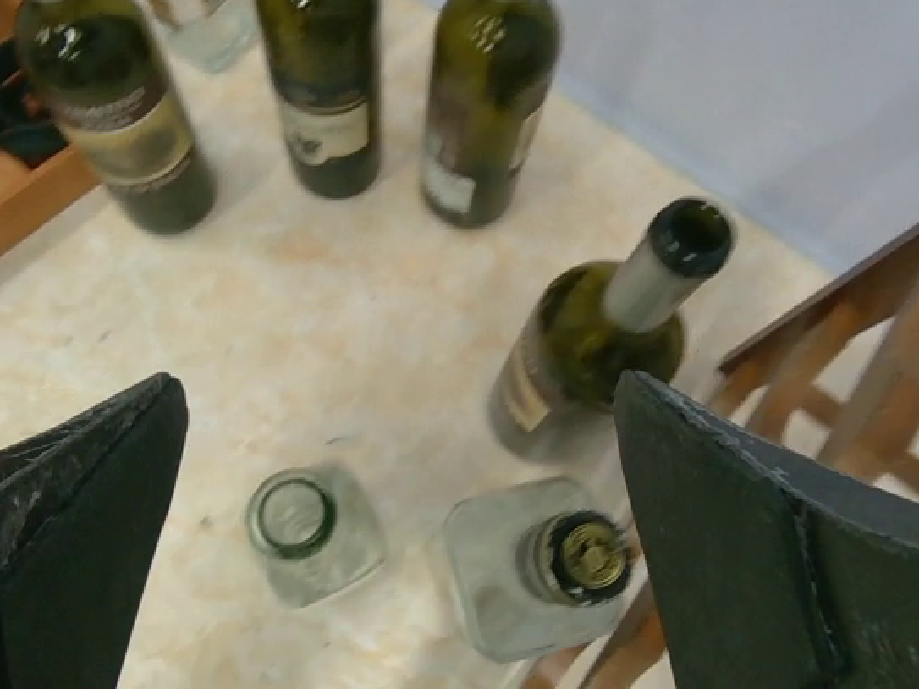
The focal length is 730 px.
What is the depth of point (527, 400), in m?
0.393
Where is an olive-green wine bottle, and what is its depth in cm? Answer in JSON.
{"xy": [93, 63], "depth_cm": 38.6}
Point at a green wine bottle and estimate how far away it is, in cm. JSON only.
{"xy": [496, 33], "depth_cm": 38.9}
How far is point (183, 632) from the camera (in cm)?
45.7
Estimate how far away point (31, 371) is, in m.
0.515
